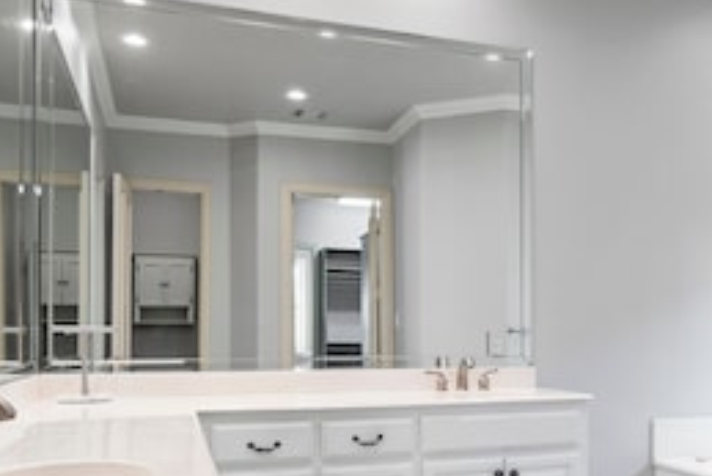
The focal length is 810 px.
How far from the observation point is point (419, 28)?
3.48 m

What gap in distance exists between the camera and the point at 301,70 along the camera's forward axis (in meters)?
3.32

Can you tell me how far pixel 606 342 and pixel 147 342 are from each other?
1.95m

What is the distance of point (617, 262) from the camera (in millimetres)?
3586

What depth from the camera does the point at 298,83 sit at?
3316mm

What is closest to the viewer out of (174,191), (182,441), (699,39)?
(182,441)

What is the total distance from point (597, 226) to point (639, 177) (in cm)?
33

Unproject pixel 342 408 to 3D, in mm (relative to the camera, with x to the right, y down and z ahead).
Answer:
(-35, 583, 2721)

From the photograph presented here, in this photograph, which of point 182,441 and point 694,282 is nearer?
point 182,441

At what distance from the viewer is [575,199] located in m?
3.56

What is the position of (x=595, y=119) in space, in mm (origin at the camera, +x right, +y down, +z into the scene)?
(1100, -529, 3637)

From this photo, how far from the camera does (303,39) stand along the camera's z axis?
3.34 m

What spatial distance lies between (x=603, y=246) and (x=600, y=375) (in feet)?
1.93

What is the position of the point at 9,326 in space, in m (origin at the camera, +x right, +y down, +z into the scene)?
(-0.96, 0.26, 2.44)

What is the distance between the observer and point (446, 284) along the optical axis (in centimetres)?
339

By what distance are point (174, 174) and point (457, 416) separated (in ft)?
4.50

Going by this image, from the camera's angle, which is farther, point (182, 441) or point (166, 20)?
point (166, 20)

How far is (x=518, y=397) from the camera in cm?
295

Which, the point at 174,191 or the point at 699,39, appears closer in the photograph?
the point at 174,191

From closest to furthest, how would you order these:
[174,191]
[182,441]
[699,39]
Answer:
[182,441] < [174,191] < [699,39]

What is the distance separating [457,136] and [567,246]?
2.25 feet

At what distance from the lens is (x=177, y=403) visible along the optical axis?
290 cm

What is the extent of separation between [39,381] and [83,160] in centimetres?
77
